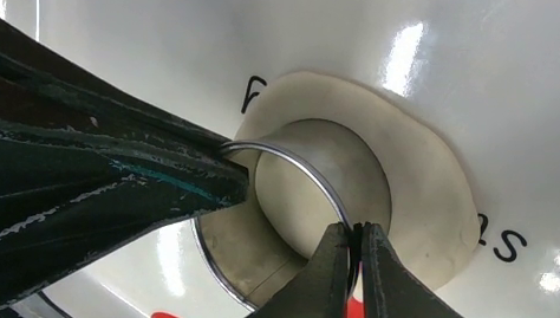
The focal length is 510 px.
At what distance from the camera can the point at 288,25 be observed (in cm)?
16.3

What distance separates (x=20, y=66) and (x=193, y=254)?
0.399 ft

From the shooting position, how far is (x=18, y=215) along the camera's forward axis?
5.42 inches

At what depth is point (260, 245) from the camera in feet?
0.598

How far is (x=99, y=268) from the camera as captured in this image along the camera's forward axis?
27.3 cm

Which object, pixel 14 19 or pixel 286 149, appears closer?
pixel 286 149

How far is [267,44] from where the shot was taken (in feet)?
0.558

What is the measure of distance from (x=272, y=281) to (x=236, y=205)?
0.029 meters

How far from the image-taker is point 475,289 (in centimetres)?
15.4

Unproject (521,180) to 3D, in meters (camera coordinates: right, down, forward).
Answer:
(0.068, 0.006, 0.135)

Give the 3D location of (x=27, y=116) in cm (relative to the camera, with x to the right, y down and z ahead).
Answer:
(-5.2, -0.9, 11.7)

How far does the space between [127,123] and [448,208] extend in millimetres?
92

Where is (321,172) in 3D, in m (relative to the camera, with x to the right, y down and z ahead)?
(0.013, 0.004, 0.149)

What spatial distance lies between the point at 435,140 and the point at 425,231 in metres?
0.030

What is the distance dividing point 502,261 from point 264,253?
8.1 cm

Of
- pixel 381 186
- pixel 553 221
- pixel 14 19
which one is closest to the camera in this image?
pixel 553 221

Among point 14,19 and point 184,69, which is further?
point 14,19

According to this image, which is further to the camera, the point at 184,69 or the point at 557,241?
the point at 184,69

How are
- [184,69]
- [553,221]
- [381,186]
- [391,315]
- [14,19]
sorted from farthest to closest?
[14,19], [184,69], [381,186], [553,221], [391,315]

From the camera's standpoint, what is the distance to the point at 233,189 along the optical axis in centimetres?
16.0

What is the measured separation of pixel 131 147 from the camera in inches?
5.25

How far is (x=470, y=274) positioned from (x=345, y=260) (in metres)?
0.064

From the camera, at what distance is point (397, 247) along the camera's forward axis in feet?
0.526
